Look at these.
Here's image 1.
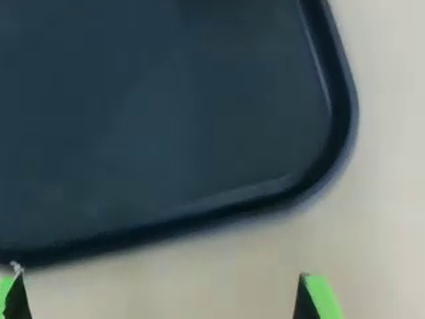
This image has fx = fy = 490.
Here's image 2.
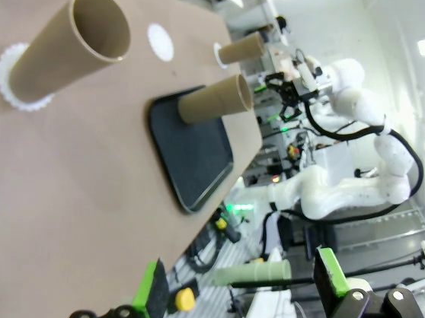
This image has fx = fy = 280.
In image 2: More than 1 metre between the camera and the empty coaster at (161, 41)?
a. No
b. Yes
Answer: a. No
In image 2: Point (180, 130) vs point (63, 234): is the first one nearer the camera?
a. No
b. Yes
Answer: a. No
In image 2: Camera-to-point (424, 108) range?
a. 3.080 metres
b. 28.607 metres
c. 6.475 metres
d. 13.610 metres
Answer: a. 3.080 metres
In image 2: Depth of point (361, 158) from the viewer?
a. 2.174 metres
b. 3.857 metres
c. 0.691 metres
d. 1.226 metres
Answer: b. 3.857 metres
